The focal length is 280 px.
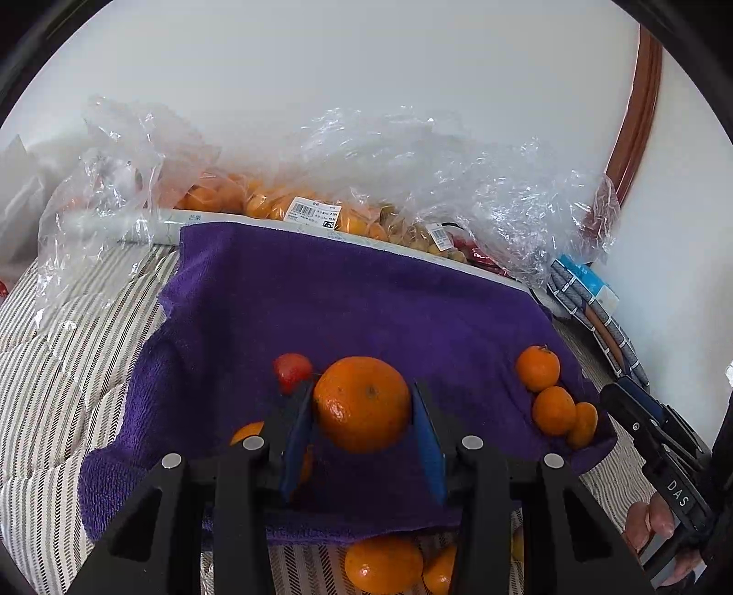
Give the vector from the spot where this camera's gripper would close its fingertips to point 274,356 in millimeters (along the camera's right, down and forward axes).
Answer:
(-53, -11, 34)

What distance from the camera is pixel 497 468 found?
62 millimetres

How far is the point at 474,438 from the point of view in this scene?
77 millimetres

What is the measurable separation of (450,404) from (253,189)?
0.995ft

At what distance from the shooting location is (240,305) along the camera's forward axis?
0.177 m

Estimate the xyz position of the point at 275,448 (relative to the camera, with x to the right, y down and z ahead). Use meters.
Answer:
(-0.026, 0.039, 0.074)

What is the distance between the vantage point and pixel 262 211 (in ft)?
0.916

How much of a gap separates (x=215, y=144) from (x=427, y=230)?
29.6 centimetres

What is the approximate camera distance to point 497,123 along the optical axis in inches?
12.54

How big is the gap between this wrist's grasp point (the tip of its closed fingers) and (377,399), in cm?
2.8

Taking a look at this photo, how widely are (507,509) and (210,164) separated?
0.385 meters

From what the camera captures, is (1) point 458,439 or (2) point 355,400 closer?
(1) point 458,439

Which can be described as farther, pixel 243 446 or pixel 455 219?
pixel 455 219

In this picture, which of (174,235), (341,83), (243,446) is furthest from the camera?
(341,83)

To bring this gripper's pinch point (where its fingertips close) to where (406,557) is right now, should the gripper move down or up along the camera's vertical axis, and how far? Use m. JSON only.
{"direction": "down", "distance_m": 0.062}

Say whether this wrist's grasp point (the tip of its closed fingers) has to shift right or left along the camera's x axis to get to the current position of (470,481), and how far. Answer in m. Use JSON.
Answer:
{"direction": "right", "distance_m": 0.030}

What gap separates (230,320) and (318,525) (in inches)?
5.19

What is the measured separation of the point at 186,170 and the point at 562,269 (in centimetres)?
49.5

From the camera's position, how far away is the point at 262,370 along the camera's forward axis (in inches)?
6.07

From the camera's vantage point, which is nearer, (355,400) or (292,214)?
(355,400)

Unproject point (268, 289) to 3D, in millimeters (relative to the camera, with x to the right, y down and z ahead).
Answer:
(-69, -21, 199)

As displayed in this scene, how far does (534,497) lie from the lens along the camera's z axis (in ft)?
0.186

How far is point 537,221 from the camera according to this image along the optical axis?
1.001 feet

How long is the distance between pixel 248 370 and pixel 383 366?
83mm

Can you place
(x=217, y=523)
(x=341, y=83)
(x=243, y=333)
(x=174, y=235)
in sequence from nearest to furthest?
(x=217, y=523)
(x=243, y=333)
(x=174, y=235)
(x=341, y=83)

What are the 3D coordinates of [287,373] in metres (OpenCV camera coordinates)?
(-0.039, 0.028, 0.139)

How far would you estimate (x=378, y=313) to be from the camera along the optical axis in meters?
0.225
